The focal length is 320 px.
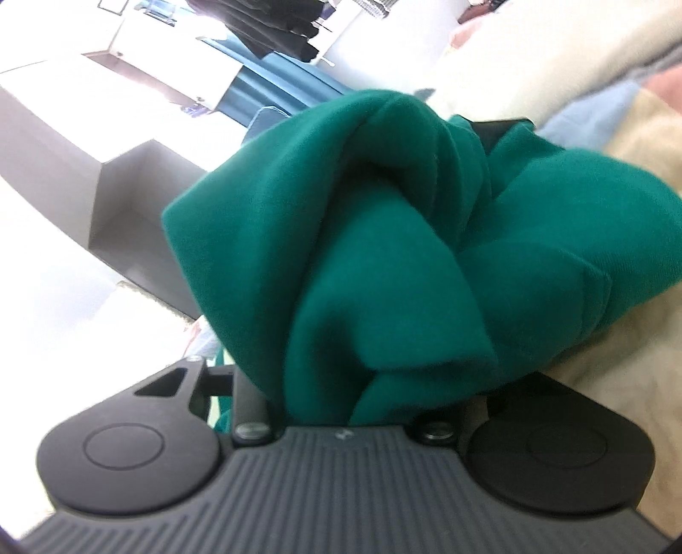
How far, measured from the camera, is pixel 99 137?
38.18 inches

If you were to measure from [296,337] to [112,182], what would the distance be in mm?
1507

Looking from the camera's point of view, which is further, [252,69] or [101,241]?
[252,69]

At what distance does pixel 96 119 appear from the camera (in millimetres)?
1007

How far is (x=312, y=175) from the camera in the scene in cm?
6.2

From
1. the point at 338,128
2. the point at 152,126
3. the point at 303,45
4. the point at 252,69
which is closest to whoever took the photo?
the point at 338,128

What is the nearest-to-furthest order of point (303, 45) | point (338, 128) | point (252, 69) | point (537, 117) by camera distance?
point (338, 128) < point (537, 117) < point (303, 45) < point (252, 69)

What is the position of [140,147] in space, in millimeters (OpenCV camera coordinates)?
(-970, -557, 1162)

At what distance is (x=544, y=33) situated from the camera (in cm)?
17.9

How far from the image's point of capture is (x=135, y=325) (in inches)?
42.21

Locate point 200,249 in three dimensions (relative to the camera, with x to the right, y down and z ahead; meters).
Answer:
(-0.033, -0.004, 0.065)

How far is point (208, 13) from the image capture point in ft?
3.023

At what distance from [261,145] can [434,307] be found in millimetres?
52

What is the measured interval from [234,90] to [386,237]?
240.1 centimetres

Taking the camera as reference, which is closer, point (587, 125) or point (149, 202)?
point (587, 125)

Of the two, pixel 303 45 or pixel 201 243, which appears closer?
pixel 201 243

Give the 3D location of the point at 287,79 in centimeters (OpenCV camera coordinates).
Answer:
(-43.0, -133.2, 193.6)

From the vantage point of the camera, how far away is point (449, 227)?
0.080 meters

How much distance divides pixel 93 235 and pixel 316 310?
63.89 inches

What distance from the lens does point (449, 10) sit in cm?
162.3

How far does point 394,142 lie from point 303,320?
4.3cm

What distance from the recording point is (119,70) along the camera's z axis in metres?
1.494
